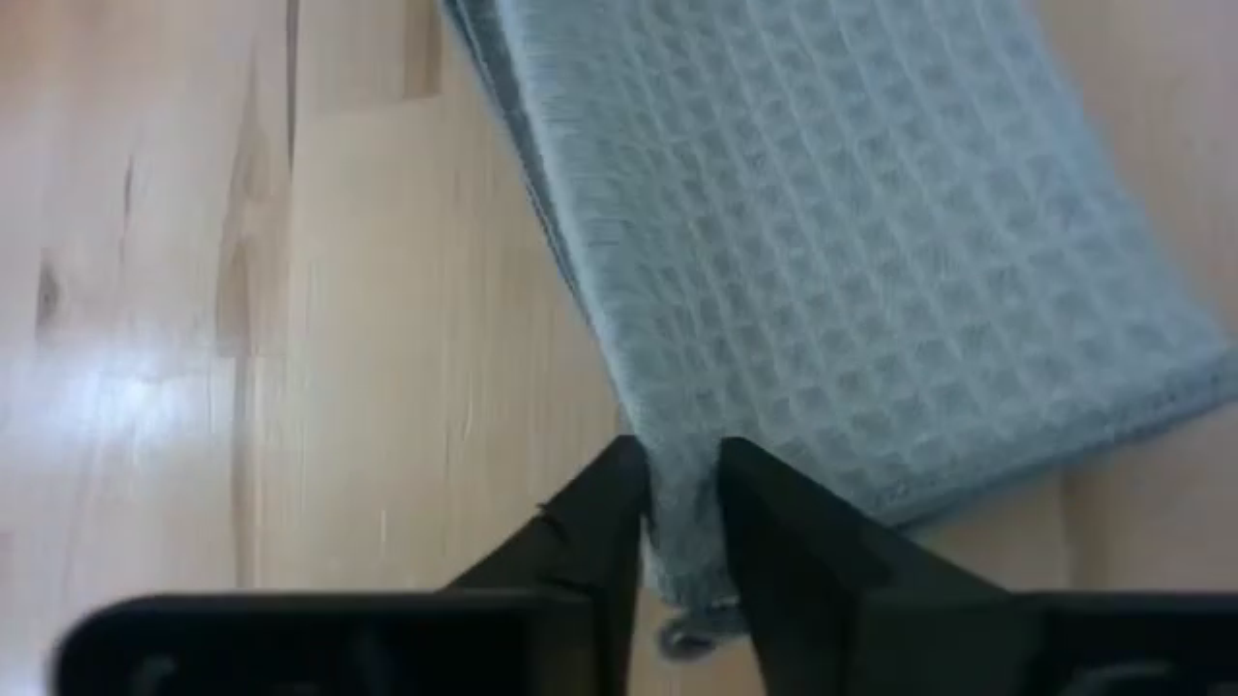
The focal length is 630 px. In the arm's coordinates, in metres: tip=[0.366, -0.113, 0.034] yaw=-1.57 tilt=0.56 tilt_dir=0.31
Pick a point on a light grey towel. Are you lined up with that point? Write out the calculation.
Light grey towel: at (875, 281)
Spot straight below the gripper: (682, 463)
Error right in the image ≈ 0.035 m
Error up in the image ≈ 0.033 m
Image right, in the arm's axes = (cos(yaw), sin(yaw)) = (cos(-1.57), sin(-1.57)) = (0.001, -1.000)
Image up, in the arm's axes = (-sin(yaw), cos(yaw)) = (1.000, 0.001)
Move = error right · image right + error up · image up = 0.035 · (0.001, -1.000) + 0.033 · (1.000, 0.001) = (0.033, -0.035) m
New position = tip + move = (0.366, -0.113) + (0.033, -0.035) = (0.399, -0.148) m
Length of the move = √(0.033² + (-0.035)²) = 0.048 m
Lined up (within 0.02 m)? 0.048 ≥ 0.02, so no
